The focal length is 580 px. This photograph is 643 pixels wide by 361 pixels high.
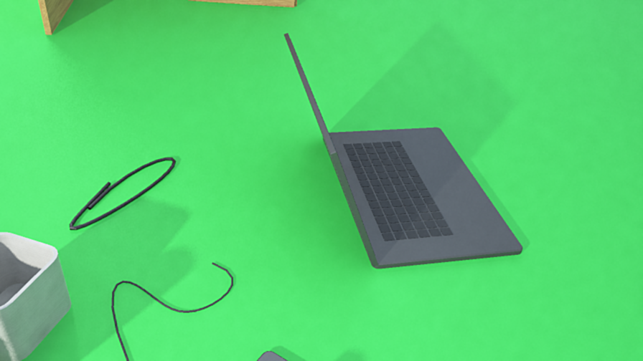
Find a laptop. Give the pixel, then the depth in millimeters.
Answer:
(412,195), 959 millimeters

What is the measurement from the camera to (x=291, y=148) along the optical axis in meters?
1.066

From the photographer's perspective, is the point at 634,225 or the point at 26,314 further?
the point at 634,225

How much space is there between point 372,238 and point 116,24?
3.149 ft

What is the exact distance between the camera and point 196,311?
2.443 feet

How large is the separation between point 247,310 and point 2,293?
1.038 feet

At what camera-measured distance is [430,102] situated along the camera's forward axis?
1.252 meters

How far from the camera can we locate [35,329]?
676mm

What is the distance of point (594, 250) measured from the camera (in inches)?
35.57

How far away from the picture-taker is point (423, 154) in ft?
3.487

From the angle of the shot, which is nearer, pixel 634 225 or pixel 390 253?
pixel 390 253

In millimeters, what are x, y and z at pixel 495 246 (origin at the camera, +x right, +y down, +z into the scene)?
(264, 101, 874)

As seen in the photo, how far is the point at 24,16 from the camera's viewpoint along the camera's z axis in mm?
1449

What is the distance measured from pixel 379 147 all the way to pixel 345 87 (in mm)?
260

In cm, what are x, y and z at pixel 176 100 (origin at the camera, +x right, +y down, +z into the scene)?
(-29.6, -16.3, 117.3)

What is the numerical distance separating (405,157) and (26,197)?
637 mm

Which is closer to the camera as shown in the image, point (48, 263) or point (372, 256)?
point (48, 263)

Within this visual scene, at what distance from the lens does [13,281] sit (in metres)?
0.752
